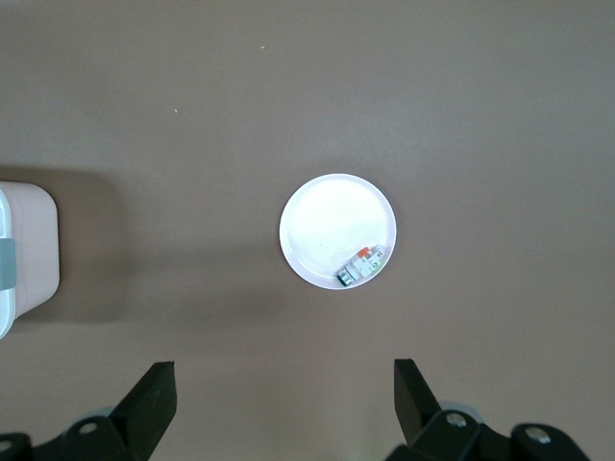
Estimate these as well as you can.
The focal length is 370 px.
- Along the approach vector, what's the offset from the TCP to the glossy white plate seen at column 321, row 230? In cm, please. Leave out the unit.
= 44
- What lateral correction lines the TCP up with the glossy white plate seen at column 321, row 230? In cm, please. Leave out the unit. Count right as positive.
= 3
